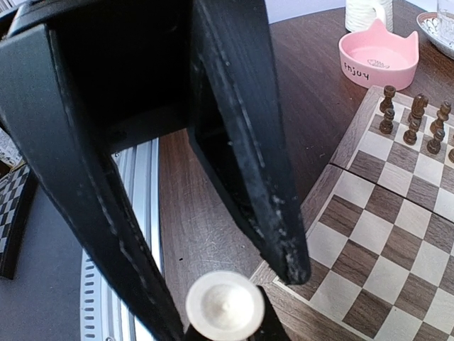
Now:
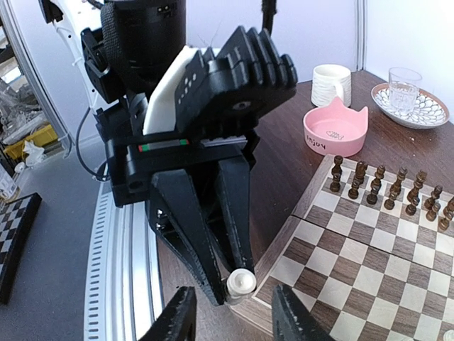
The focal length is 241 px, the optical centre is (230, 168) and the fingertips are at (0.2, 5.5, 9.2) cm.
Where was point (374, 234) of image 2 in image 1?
[438, 195]
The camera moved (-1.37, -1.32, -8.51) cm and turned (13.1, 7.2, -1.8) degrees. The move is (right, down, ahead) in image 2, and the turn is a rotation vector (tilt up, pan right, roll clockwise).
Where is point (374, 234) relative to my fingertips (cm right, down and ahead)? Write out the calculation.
In image 1: (438, 195)
Lens distortion: too large to triangulate
Depth ~ 25.9 cm
Right of the camera ~ 18.1 cm
Down from the camera ~ 8.3 cm
From the fingertips = (right, down, depth) - fingertips = (18.1, 8.3, 25.9) - (0.2, 5.5, 9.2) = (17.9, 2.8, 16.7) cm
Between the fingers? no
